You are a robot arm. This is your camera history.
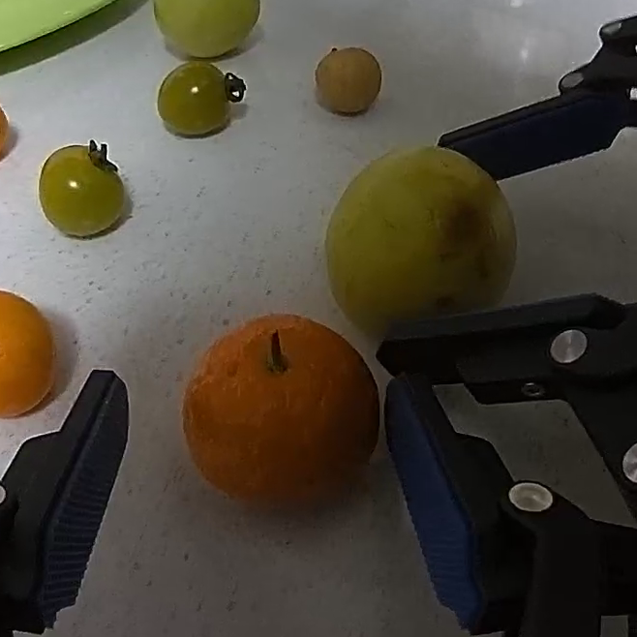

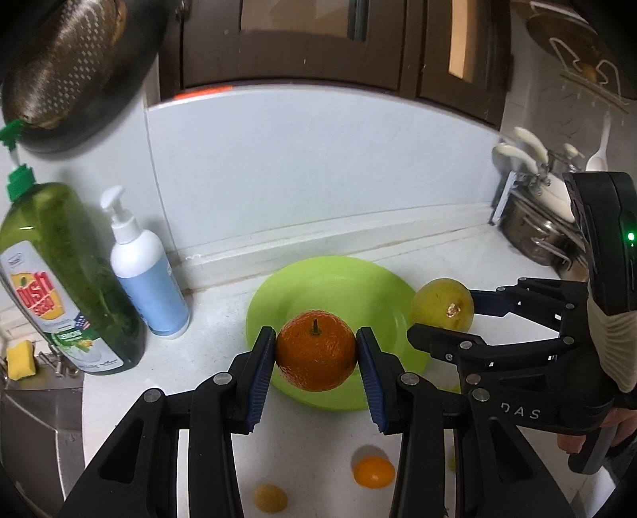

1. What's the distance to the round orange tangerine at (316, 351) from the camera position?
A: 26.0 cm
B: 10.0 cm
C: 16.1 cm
B
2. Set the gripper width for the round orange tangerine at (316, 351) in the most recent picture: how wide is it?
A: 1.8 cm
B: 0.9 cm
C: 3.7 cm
C
